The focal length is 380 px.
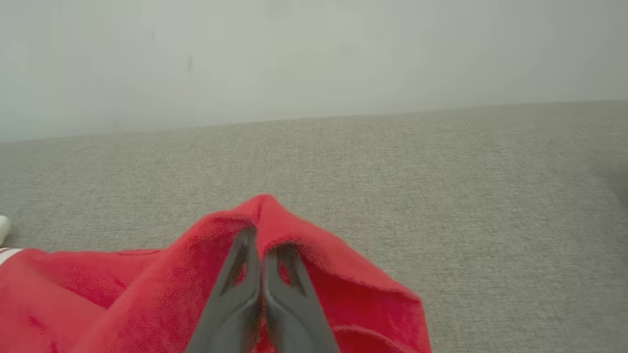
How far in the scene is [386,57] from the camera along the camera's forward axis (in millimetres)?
440

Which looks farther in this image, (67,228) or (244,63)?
(244,63)

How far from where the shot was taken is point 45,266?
18.7 centimetres

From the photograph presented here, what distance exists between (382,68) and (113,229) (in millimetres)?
334

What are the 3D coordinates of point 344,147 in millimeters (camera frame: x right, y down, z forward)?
(23, -23, 299)

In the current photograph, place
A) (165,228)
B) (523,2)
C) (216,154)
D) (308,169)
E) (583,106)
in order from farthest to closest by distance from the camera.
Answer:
(523,2), (583,106), (216,154), (308,169), (165,228)

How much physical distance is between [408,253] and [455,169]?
0.086m

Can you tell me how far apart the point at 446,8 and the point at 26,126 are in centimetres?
51.6

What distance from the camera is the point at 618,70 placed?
18.00 inches

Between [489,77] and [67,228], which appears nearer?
[67,228]

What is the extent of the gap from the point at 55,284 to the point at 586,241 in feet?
0.905

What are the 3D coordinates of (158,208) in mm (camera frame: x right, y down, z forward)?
(-105, 21, 247)

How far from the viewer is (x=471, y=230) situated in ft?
0.705

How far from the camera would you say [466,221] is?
0.725ft

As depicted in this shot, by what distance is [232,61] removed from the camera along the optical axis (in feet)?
1.423

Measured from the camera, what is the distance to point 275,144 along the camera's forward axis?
310 mm

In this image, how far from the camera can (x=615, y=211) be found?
8.81 inches

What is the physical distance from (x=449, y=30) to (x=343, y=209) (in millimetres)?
283

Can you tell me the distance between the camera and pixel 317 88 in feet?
1.500

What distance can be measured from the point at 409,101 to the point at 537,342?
1.141ft

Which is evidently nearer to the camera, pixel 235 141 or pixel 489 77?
pixel 235 141

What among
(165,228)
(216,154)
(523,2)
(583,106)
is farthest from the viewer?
(523,2)

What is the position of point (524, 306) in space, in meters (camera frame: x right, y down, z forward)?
(0.097, 0.060, 0.176)
